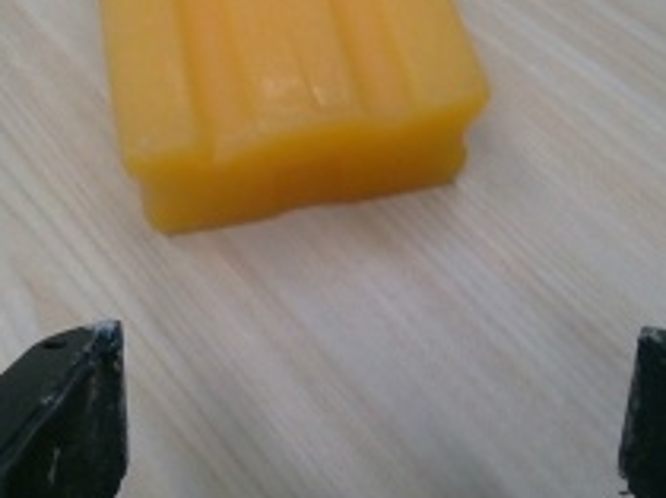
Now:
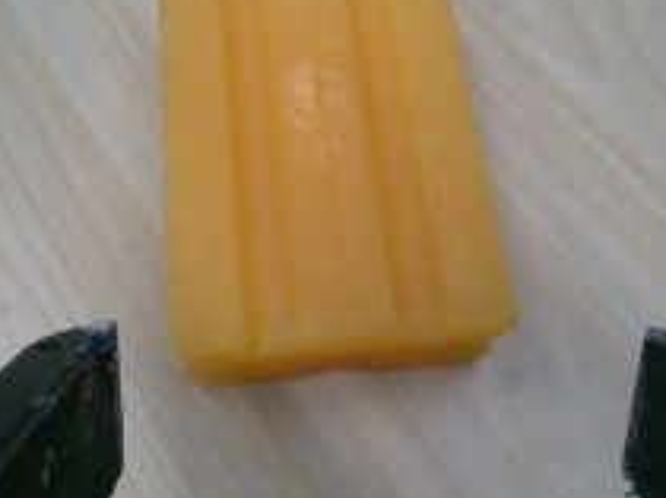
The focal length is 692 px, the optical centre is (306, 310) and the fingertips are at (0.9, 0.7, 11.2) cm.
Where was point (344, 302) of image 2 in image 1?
[300, 90]
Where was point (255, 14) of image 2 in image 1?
out of view
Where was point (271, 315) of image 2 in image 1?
[224, 115]
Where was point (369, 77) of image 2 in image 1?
out of view
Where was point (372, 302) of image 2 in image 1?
[331, 87]
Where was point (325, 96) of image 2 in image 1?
out of view
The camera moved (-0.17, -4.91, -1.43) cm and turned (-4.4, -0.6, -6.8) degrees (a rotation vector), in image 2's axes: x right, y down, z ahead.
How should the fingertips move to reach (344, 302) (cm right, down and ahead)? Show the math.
In image 1: (300, 90)
Lens distortion: small
Without the rotation = (300, 90) rotated by (4.4, 0.6, 6.8) degrees = (337, 31)
Disparity in y = 31 - 302 = -271 px
Pixels from centre = 31 - 310 = -279 px
Depth = (focal length * move down - pixels from centre * move ahead) / disparity = (692 * (-4.91) - (-279) * (-1.43)) / (-271) = (-3397.72 - 398.97) / (-271) = -3796.69 / (-271) = 14.0 cm
Right of the camera = (x - centre x) * depth / focal length = (344 - 306) * 14.0 / 692 = 0.8 cm
Down from the camera = (y - centre y) * depth / focal length = (302 - 310) * 14.0 / 692 = -0.2 cm
From the fingertips = (right, down, depth) - fingertips = (0.8, -0.2, 14.0) - (0.9, 0.7, 11.2) = (-0.1, -0.9, 2.8) cm
Between the fingers? no
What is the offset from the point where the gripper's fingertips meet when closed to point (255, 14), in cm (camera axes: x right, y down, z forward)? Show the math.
In image 1: out of view, so can't triangulate
Depth by eye ≈ 16.5 cm
Right of the camera = (x - centre x) * depth / focal length = (255 - 306) * 16.5 / 692 = -1.2 cm
Down from the camera = (y - centre y) * depth / focal length = (14 - 310) * 16.5 / 692 = -7.1 cm
From the fingertips = (right, down, depth) - fingertips = (-1.2, -7.1, 16.5) - (0.9, 0.7, 11.2) = (-2.1, -7.8, 5.3) cm
Between the fingers? no
